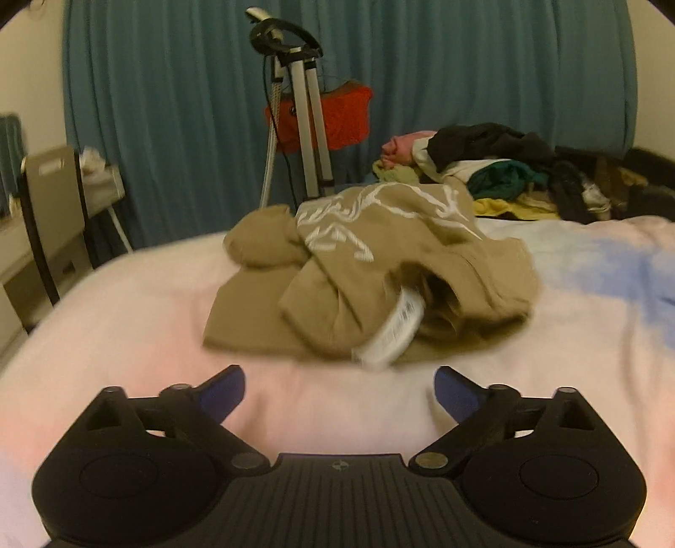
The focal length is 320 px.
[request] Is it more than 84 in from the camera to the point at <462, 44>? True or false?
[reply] false
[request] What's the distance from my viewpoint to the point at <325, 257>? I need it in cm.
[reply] 21
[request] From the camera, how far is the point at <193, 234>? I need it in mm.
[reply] 1385
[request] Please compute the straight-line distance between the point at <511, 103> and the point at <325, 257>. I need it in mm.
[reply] 1388
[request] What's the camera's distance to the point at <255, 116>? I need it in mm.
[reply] 1114
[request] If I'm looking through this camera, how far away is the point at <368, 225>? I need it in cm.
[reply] 22
